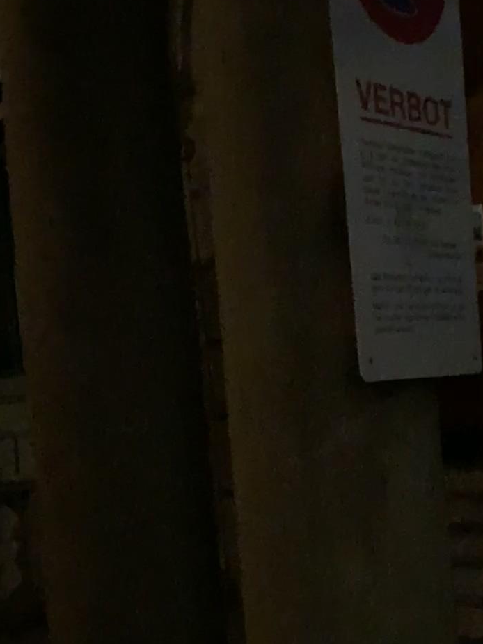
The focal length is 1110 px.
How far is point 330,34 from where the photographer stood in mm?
2039

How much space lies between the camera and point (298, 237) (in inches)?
79.7

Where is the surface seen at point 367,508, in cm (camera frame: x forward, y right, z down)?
(198, 23, 34)

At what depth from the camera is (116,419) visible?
8.16ft

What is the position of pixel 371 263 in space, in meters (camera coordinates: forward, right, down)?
(1.96, 0.23, -0.10)

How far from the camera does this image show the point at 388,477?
199 centimetres

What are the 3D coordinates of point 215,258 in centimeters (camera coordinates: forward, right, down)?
(214, -5, -12)

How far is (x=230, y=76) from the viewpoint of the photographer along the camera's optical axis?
6.87 feet

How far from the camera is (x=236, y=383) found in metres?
2.12

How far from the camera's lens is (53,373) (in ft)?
8.24

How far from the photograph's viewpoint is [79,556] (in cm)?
246

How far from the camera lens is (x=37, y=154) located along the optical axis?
8.34 ft

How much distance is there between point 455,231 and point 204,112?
527 mm
